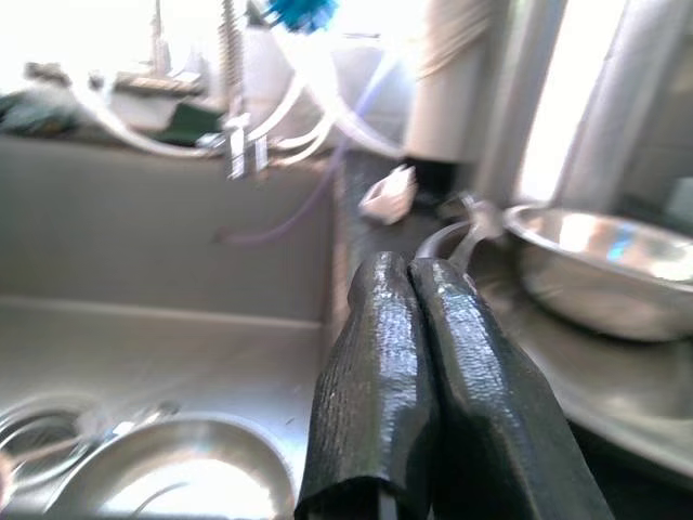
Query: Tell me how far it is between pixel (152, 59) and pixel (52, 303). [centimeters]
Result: Just about 33.7 cm.
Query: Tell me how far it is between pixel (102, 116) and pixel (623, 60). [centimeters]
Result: Just about 46.6 cm.
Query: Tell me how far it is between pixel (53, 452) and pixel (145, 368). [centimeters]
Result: Just about 11.8 cm.
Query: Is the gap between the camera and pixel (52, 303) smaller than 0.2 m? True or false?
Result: False
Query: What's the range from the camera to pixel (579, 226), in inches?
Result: 10.4 in, roughly.
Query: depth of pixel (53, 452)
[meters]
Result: Close to 0.390 m.
